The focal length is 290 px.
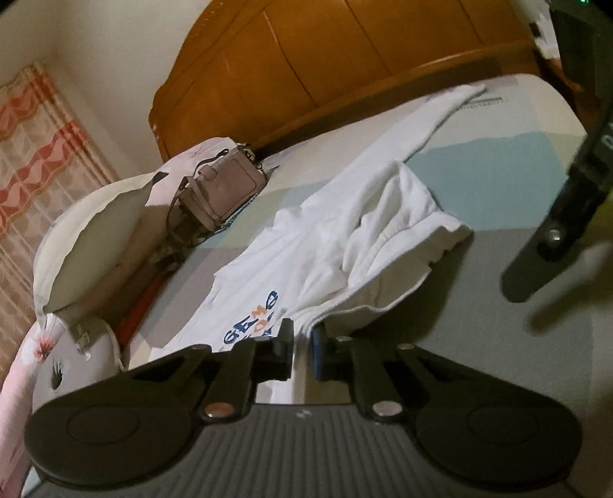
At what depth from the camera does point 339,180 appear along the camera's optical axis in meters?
0.453

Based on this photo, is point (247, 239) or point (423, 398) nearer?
point (423, 398)

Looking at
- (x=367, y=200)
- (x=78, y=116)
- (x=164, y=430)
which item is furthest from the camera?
(x=78, y=116)

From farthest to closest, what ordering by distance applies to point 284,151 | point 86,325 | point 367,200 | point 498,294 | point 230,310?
point 284,151
point 86,325
point 230,310
point 367,200
point 498,294

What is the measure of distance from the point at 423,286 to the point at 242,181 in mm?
580

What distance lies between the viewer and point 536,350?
12.5 cm

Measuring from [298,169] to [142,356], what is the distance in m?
0.520

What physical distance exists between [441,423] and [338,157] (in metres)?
0.573

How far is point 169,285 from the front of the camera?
1.928 feet

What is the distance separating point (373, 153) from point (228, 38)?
78.8 cm

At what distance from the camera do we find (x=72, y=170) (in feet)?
5.497

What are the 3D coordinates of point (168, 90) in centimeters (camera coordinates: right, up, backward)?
(-68.9, 85.1, -115.4)

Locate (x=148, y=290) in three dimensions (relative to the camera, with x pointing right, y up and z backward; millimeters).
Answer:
(-381, -83, -627)

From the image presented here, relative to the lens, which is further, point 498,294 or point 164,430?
point 498,294

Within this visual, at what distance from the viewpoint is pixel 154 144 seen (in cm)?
172.2

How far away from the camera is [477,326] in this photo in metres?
0.166

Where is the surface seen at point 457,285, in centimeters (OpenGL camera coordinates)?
(12.0, -2.2, -19.9)

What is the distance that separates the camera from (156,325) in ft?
1.557

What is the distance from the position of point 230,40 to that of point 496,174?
98.0cm

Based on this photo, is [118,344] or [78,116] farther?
[78,116]

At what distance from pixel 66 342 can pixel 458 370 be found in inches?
28.49

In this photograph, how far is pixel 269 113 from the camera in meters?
0.884

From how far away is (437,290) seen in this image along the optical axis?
0.207 metres
